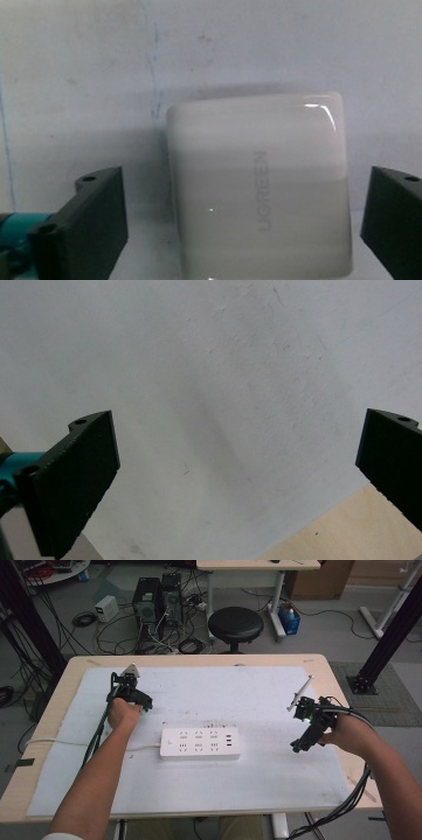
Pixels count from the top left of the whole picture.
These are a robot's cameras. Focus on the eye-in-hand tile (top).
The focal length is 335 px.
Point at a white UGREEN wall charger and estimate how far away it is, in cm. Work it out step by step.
Position in the image: (259, 202)
Edges: (177, 215), (349, 202)
Apparent size = √((349 − 177)² + (215 − 202)²) = 172 px
Physical size ≈ 4.4 cm
Distance = focal length × physical size ÷ apparent size = 335 × 4.4 ÷ 172 = 8.6 cm
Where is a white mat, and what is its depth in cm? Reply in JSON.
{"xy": [5, 92], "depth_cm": 11.1}
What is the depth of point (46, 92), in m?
0.110
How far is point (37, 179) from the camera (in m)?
0.111
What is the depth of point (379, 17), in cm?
10.6
